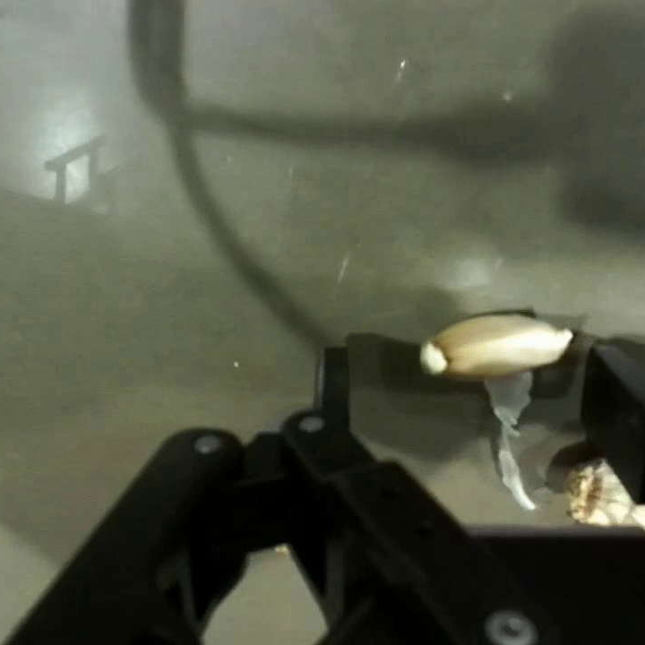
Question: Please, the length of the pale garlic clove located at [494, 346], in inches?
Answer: I'd put the pale garlic clove located at [494, 346] at 1.5 inches.

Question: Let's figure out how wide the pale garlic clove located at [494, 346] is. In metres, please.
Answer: About 0.016 metres, judging by the image.

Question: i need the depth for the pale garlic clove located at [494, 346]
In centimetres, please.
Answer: Somewhere near 16.3 centimetres.

